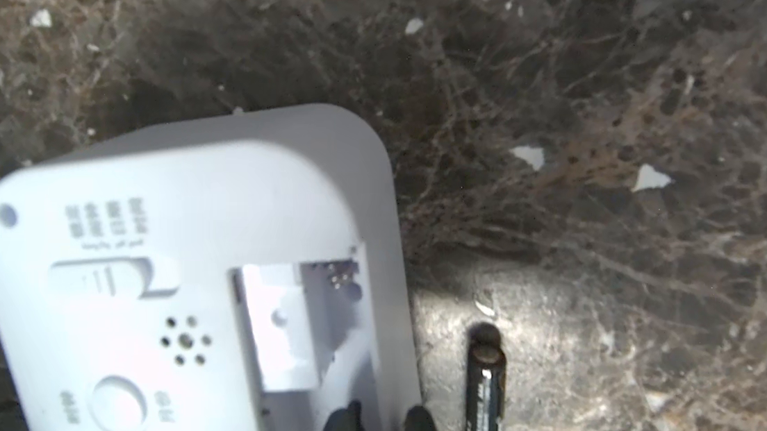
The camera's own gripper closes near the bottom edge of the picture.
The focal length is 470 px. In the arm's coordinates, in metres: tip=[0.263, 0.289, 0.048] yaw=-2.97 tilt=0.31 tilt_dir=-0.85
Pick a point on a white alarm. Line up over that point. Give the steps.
White alarm: at (194, 264)
Where the gripper would land: (378, 422)
Offset right in the picture ~ -0.032 m
Offset up in the picture ~ 0.035 m
Picture right, in the arm's axes = (cos(yaw), sin(yaw)) = (cos(-2.97), sin(-2.97)) = (-0.985, -0.171)
Picture up, in the arm's axes = (-sin(yaw), cos(yaw)) = (0.171, -0.985)
Move = offset right * picture right + offset up * picture up = -0.032 * (-0.985, -0.171) + 0.035 * (0.171, -0.985) = (0.038, -0.029) m
New position = tip + move = (0.263, 0.289) + (0.038, -0.029) = (0.301, 0.260) m
Length of the move = sqrt(0.038**2 + (-0.029)**2) = 0.048 m
Lined up before the move (within 0.02 m)? 0.048 >= 0.02, so no
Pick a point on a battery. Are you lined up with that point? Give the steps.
Battery: at (485, 379)
Where the gripper would land: (378, 422)
Offset right in the picture ~ 0.023 m
Offset up in the picture ~ -0.006 m (as if seen from straight overhead; perspective puts the point's pixel above the landing spot)
Picture right, in the arm's axes = (cos(yaw), sin(yaw)) = (cos(-2.97), sin(-2.97)) = (-0.985, -0.171)
Picture up, in the arm's axes = (-sin(yaw), cos(yaw)) = (0.171, -0.985)
Move = offset right * picture right + offset up * picture up = 0.023 * (-0.985, -0.171) + (-0.006) * (0.171, -0.985) = (-0.024, 0.002) m
New position = tip + move = (0.263, 0.289) + (-0.024, 0.002) = (0.239, 0.291) m
Length of the move = sqrt((-0.024)**2 + 0.002**2) = 0.024 m
Lined up (within 0.02 m)? 0.024 >= 0.02, so no
